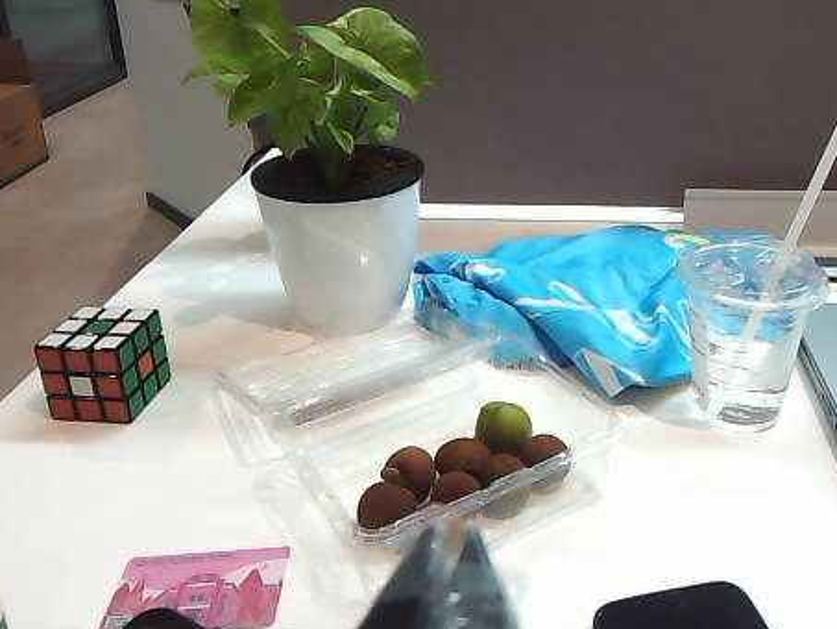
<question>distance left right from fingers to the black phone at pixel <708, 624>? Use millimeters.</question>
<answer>My estimate is 92 mm right.</answer>
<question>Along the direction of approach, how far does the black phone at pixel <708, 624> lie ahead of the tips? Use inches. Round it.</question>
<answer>The black phone at pixel <708, 624>: 8 in.</answer>
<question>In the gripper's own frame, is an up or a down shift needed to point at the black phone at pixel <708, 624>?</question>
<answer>It's down in the gripper's frame.</answer>
